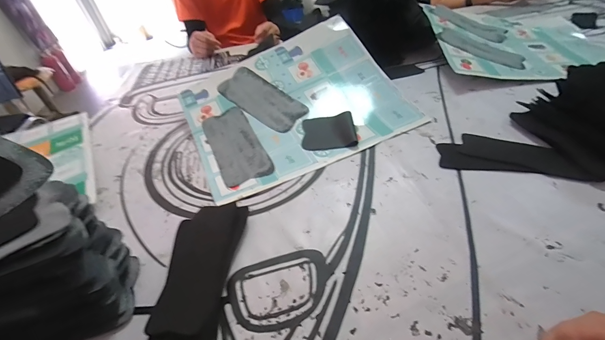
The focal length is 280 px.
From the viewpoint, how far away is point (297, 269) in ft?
1.230

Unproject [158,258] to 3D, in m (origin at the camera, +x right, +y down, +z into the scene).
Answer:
(-0.210, 0.129, 0.408)

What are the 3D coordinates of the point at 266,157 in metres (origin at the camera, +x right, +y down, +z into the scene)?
(-0.072, -0.025, 0.557)

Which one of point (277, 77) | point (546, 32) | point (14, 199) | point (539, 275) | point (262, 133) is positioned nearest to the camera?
point (14, 199)

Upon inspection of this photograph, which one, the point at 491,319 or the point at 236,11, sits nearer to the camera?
the point at 491,319

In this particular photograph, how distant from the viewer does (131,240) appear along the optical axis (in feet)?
1.436

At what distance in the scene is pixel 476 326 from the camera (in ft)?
0.988

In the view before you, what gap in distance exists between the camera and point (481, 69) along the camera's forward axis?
69.6 centimetres

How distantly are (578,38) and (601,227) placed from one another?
0.808m

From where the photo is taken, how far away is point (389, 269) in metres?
0.363

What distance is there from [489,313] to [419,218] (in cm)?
14.4

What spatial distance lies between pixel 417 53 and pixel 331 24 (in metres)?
0.298

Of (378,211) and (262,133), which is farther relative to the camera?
(262,133)

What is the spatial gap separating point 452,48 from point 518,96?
0.808 ft

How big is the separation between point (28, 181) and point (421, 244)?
1.402 ft

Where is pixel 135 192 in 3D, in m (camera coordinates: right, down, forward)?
(-0.309, 0.042, 0.520)

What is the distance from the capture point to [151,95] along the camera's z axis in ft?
2.797

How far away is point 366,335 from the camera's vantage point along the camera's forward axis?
30.7 cm

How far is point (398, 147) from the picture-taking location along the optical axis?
0.550 m

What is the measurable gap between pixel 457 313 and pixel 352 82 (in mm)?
534

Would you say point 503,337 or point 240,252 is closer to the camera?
point 503,337

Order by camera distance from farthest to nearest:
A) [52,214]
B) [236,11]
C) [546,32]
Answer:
[236,11] > [546,32] > [52,214]

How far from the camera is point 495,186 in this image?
43.6cm
